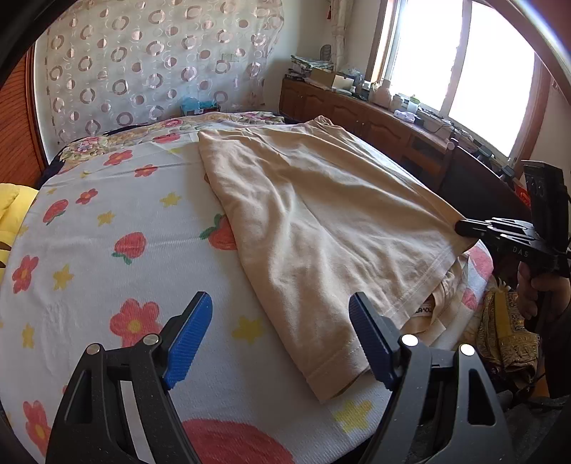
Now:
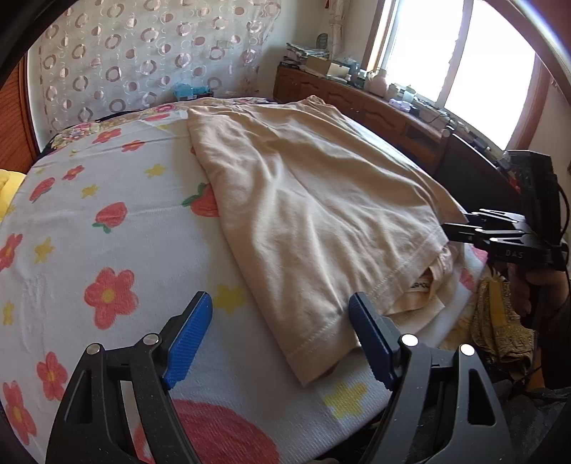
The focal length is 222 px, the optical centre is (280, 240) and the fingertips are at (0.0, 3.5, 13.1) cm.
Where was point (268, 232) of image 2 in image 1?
[284, 267]
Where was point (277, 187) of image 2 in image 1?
[291, 221]
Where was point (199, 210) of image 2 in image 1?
[217, 243]
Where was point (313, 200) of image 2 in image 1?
[325, 231]
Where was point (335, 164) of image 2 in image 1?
[345, 191]
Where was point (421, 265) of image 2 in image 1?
[425, 291]
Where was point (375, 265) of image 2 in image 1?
[383, 293]
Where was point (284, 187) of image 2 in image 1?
[297, 220]
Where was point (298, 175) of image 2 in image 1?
[309, 204]
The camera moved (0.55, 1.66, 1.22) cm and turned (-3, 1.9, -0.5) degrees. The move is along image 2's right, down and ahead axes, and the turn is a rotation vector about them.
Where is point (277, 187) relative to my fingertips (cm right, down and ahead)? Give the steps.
Match in image 1: (291, 221)
Lens distortion: small
Without the rotation = (291, 221) rotated by (3, -1.9, 0.5) degrees = (284, 209)
Disparity in y = 209 - 187 = 22 px
Pixels from centre = 209 - 240 = -31 px
Depth = (focal length × move down - pixels from centre × move ahead) / disparity = (222 × 1.66 - (-31) × 1.22) / 22 = (368.52 - (-37.82)) / 22 = 406.34 / 22 = 18.5 cm
Right of the camera = (x - centre x) × depth / focal length = (277 - 280) × 18.5 / 222 = -0.2 cm
Down from the camera = (y - centre y) × depth / focal length = (187 - 240) × 18.5 / 222 = -4.4 cm
From the fingertips = (right, down, depth) - fingertips = (-0.2, -4.4, 18.5) - (0.0, 3.5, 13.1) = (-0.2, -7.9, 5.4) cm
Would the fingertips close on that exact spot? no
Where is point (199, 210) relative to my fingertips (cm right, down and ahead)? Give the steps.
Match in image 1: (217, 243)
Lens distortion: too large to triangulate
Estimated depth ≈ 16.7 cm
Right of the camera ≈ -6.4 cm
Down from the camera ≈ -2.4 cm
From the fingertips = (right, down, depth) - fingertips = (-6.4, -2.4, 16.7) - (0.0, 3.5, 13.1) = (-6.4, -5.9, 3.6) cm
Would the fingertips close on that exact spot? no
